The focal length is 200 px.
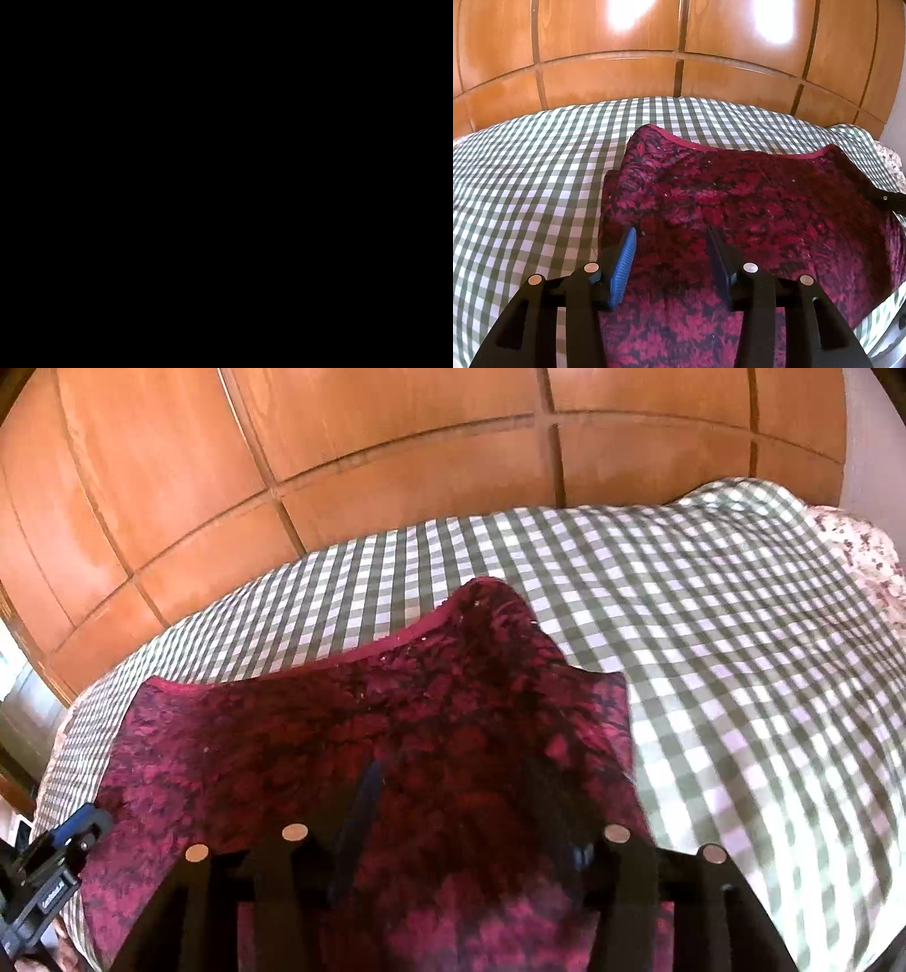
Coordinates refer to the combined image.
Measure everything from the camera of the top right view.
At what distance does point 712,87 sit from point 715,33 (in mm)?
160

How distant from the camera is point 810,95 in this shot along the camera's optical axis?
51.4 cm

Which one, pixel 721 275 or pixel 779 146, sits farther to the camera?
pixel 779 146

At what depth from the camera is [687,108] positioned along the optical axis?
43.6 cm

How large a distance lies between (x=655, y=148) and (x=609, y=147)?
14.6 centimetres

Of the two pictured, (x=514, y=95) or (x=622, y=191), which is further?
(x=514, y=95)

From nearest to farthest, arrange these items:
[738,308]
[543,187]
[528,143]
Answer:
[738,308] < [543,187] < [528,143]

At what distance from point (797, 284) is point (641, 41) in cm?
52.8

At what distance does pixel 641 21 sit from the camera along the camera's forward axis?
34.4 cm

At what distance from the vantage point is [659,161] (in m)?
0.20

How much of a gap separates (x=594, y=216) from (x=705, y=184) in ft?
0.44

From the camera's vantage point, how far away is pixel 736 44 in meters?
0.40

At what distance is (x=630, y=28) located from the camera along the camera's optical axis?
0.35 meters

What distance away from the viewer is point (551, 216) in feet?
0.67

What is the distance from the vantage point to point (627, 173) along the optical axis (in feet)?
0.56

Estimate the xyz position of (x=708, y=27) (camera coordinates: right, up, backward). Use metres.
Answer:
(0.080, 0.394, -0.370)

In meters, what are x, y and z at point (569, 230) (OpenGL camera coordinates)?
(-0.126, -0.055, -0.194)
